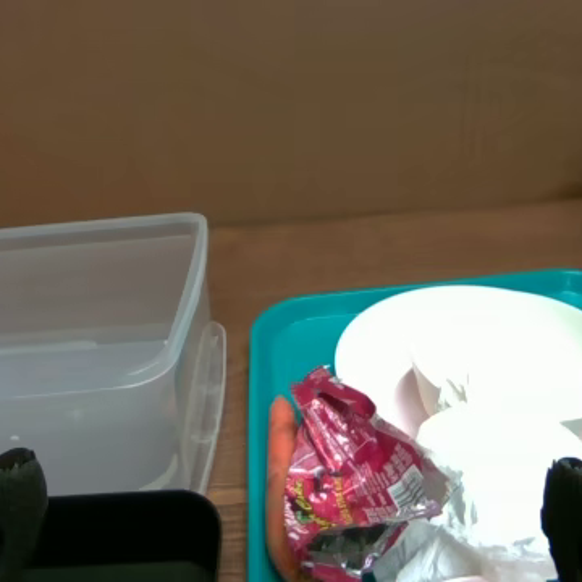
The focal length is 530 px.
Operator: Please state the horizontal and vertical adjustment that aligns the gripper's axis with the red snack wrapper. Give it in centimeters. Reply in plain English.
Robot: The end effector points straight at the red snack wrapper after shifting 3.5 cm right and 11.9 cm down.
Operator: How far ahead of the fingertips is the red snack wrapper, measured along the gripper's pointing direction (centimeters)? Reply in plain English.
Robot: The approach-axis offset between the TCP and the red snack wrapper is 11.3 cm.
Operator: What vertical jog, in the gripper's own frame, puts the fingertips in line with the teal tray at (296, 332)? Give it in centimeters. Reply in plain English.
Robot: For the arm to point straight at the teal tray at (296, 332), its up/down shift in the tool frame is 13.9 cm down.
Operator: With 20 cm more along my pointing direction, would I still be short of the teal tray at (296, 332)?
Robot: Yes.
